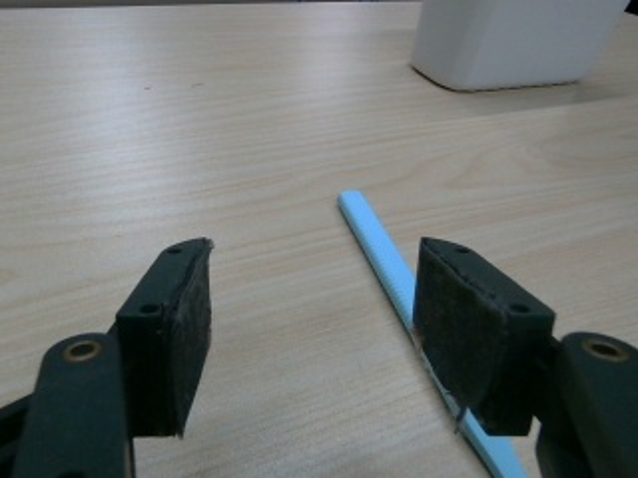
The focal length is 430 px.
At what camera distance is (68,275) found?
0.483ft

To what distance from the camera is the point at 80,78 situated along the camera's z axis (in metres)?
0.26

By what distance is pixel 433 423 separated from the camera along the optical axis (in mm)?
131

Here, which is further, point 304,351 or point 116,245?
point 116,245

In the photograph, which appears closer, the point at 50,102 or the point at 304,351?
the point at 304,351

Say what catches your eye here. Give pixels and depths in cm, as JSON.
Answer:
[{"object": "stick", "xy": [379, 261], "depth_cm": 17.0}]

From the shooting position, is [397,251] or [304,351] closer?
[304,351]

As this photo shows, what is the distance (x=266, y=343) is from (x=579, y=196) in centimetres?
19.3

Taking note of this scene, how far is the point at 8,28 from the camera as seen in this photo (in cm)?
31.0

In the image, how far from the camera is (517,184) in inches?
9.51

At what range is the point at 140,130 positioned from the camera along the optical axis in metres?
0.23

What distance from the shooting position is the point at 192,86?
275mm

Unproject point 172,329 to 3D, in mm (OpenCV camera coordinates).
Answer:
(-23, 14, 67)

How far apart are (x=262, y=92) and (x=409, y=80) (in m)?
0.12

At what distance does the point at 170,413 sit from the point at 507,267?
158 mm

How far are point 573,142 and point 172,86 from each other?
260mm

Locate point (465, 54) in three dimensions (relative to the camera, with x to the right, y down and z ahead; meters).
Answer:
(0.101, -0.128, 0.309)

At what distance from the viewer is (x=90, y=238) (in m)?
0.16
